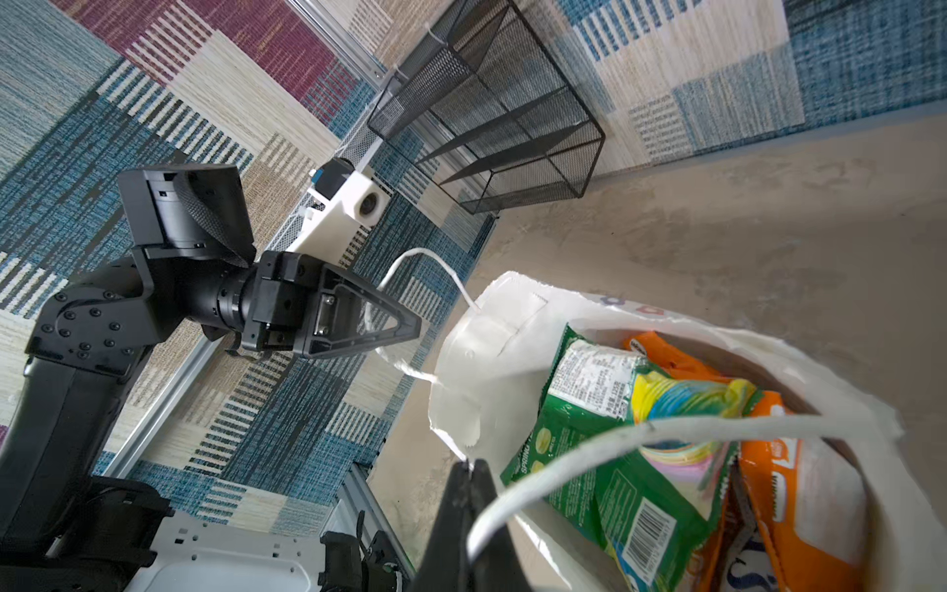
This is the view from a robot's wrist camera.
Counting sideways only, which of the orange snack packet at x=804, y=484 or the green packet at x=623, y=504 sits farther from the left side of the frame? The orange snack packet.
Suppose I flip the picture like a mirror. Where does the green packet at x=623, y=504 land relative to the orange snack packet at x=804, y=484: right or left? Right.
